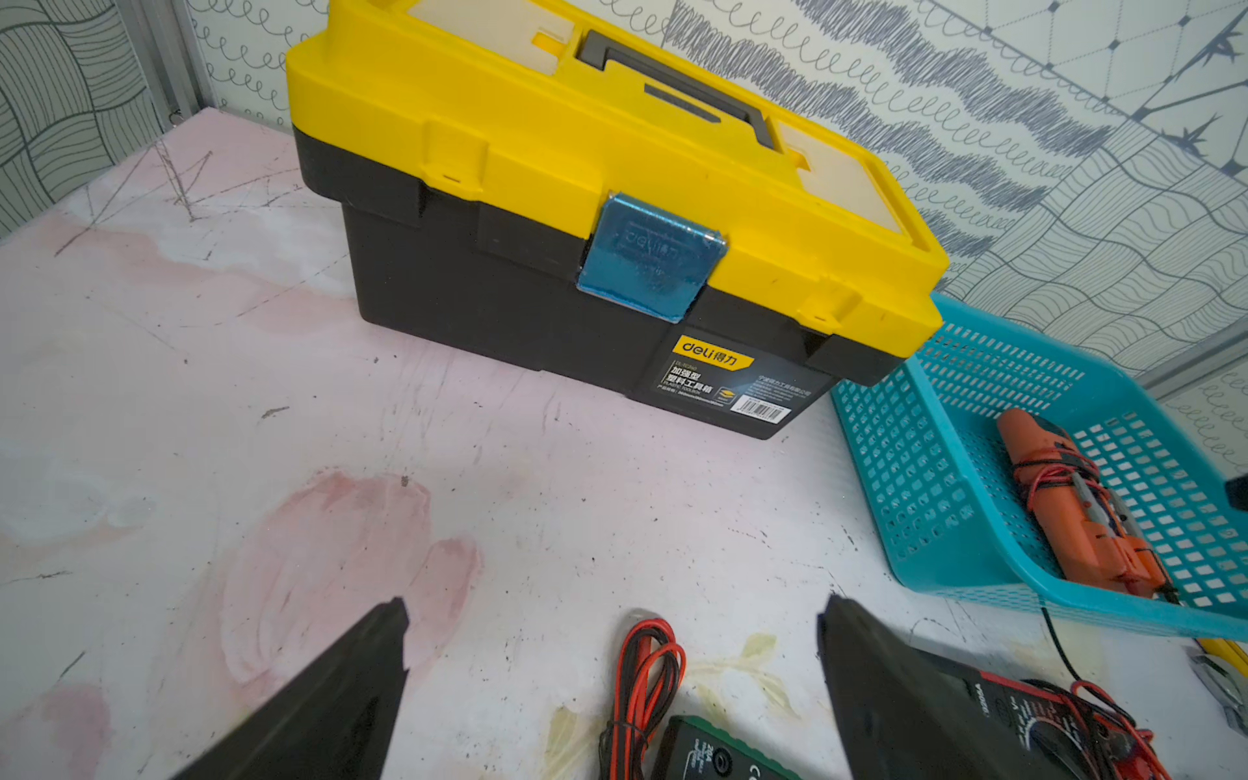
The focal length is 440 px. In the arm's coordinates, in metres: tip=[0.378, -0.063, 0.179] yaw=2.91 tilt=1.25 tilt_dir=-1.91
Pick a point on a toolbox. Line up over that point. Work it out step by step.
Toolbox: pixel (604, 223)
Where the gripper would land: (510, 733)
Error right in the image: about -0.004 m
Error up in the image: about 0.172 m
Image right, in the arm's axes = (cos(yaw), sin(yaw)) = (cos(2.91), sin(2.91)) = (-0.973, 0.230)
Image up, in the arm's axes = (-sin(yaw), cos(yaw)) = (-0.230, -0.973)
Move = error right * image right + error up * image up = -0.004 * (-0.973, 0.230) + 0.172 * (-0.230, -0.973) = (-0.036, -0.168) m
New position = tip + move = (0.378, -0.063) + (-0.036, -0.168) = (0.342, -0.231) m
Distance to move = sqrt((-0.036)^2 + (-0.168)^2) = 0.172 m
Lined up before moving (within 0.02 m)? 0.172 >= 0.02, so no
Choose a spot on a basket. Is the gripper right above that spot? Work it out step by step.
Basket: pixel (964, 543)
Where the gripper would land: (510, 733)
Error right in the image: about 0.257 m
Error up in the image: about 0.089 m
Image right, in the arm's axes = (cos(yaw), sin(yaw)) = (cos(2.91), sin(2.91)) = (-0.973, 0.230)
Image up, in the arm's axes = (-sin(yaw), cos(yaw)) = (-0.230, -0.973)
Move = error right * image right + error up * image up = 0.257 * (-0.973, 0.230) + 0.089 * (-0.230, -0.973) = (-0.271, -0.027) m
New position = tip + move = (0.378, -0.063) + (-0.271, -0.027) = (0.107, -0.090) m
Distance to move = sqrt((-0.271)^2 + (-0.027)^2) = 0.272 m
Lined up (within 0.02 m)? 0.272 >= 0.02, so no
